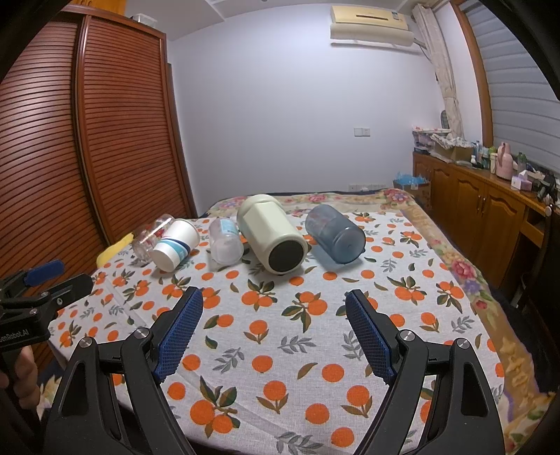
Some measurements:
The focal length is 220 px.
[request] please estimate depth for the floral bed cover at (350, 201)
I need it in mm. (Use not visible if it's out of view.)
[reply] About 1307 millimetres.
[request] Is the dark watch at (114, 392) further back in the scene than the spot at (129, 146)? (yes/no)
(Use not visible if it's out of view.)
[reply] not visible
